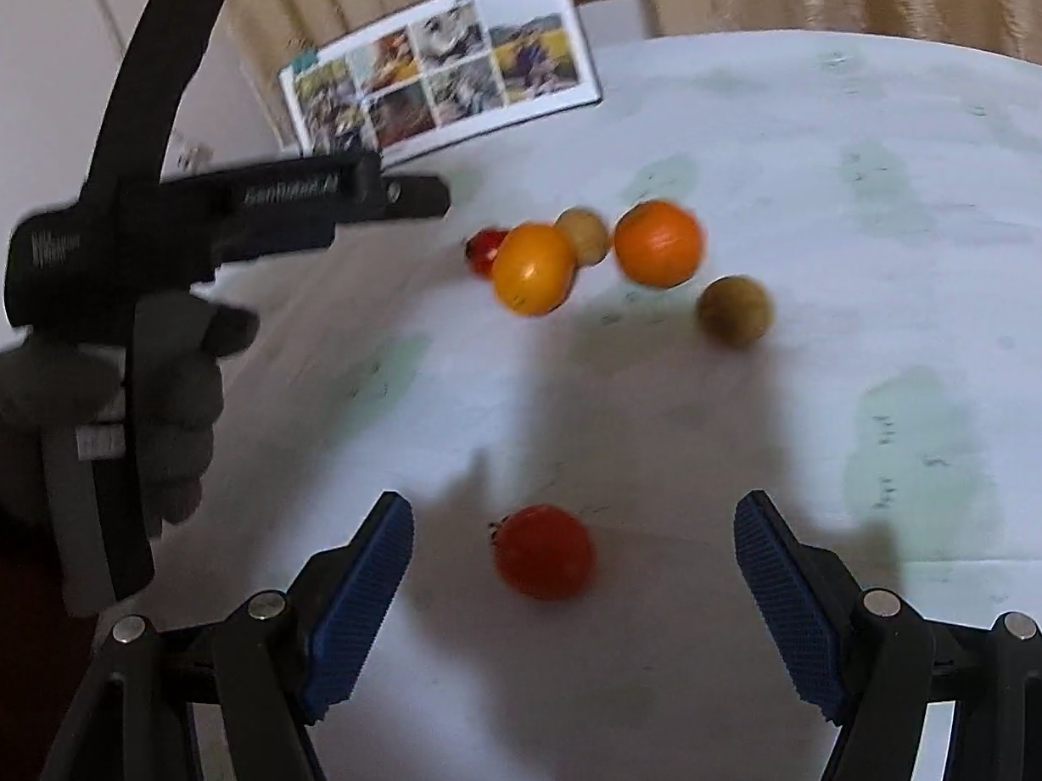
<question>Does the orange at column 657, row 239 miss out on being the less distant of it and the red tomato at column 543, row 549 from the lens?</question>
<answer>Yes.</answer>
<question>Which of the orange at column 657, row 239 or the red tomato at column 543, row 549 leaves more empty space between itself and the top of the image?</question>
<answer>The red tomato.</answer>
